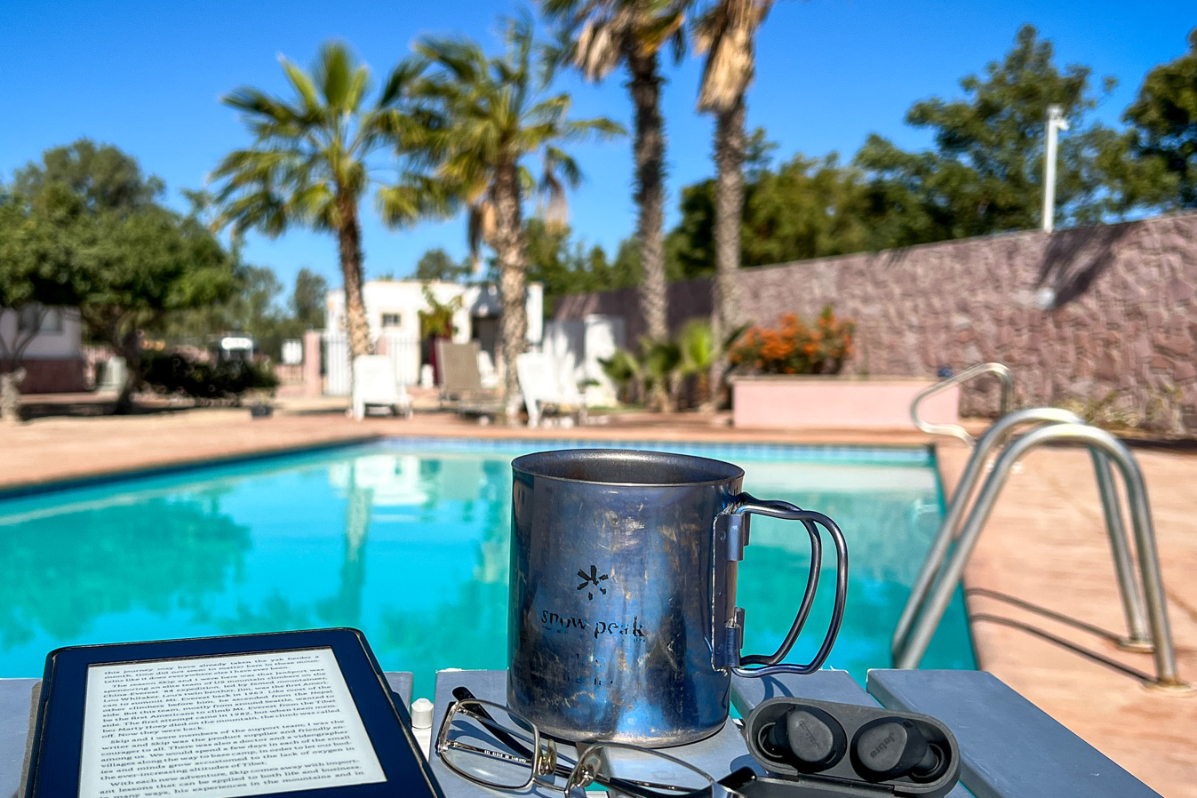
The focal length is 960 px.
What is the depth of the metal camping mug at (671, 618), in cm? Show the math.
Edges: (509, 592), (847, 592)
Real span ≈ 30.1 cm
Span in the image = 847 − 509 = 338 px
Distance from the camera = focal length × real span ÷ span in the image = 960 × 30.1 ÷ 338 = 85.5 cm
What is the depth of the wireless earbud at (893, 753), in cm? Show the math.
Edges: (850, 755), (948, 751)
Real span ≈ 7.5 cm
Span in the image = √((948 − 850)² + (755 − 751)²) = 98 px
Distance from the camera = focal length × real span ÷ span in the image = 960 × 7.5 ÷ 98 = 73.5 cm
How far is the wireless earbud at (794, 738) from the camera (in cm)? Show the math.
Edges: (754, 738), (846, 738)
Real span ≈ 7.4 cm
Span in the image = 846 − 754 = 92 px
Distance from the camera = focal length × real span ÷ span in the image = 960 × 7.4 ÷ 92 = 77.2 cm
